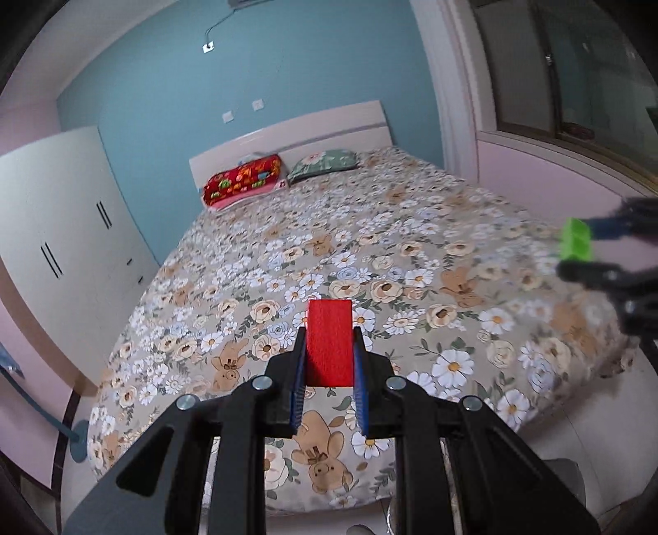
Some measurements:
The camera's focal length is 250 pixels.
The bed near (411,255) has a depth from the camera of 73.1 centimetres.
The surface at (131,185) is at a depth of 185.1 centimetres.
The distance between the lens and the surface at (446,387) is 38.0 centimetres.
